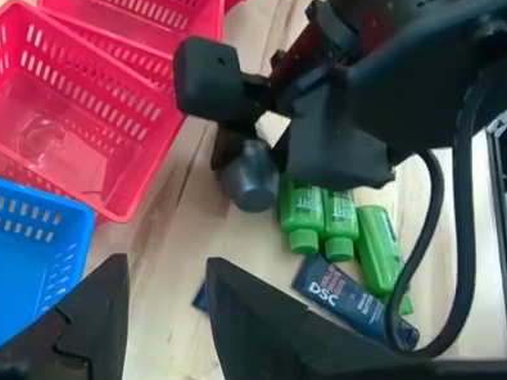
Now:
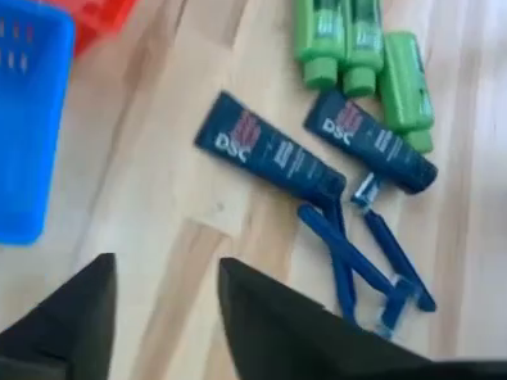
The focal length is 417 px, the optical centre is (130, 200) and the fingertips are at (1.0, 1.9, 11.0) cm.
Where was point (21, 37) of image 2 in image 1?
[49, 221]
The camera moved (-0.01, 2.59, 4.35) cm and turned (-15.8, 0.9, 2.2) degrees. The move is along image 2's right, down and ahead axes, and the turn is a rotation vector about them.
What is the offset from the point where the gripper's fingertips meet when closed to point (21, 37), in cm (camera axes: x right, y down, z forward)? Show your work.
Match in image 1: (49, 221)
Lens distortion: small
Corrected for the turn = (49, 221) rotated by (15.8, -0.9, -2.2) degrees = (39, 108)
Disparity in y = 108 − 37 = 71 px
Pixels from centre = 108 − 200 = -92 px
Depth = (focal length × move down − pixels from centre × move ahead) / disparity = (417 × 2.59 − (-92) × 4.35) / 71 = (1080.03 − (-400.2)) / 71 = 1480.23 / 71 = 20.8 cm
Right of the camera = (x − centre x) × depth / focal length = (21 − 130) × 20.8 / 417 = -5.4 cm
Down from the camera = (y − centre y) × depth / focal length = (37 − 200) × 20.8 / 417 = -8.1 cm
From the fingertips = (right, down, depth) − fingertips = (-5.4, -8.1, 20.8) − (1.0, 1.9, 11.0) = (-6.4, -10.0, 9.8) cm
Between the fingers? no
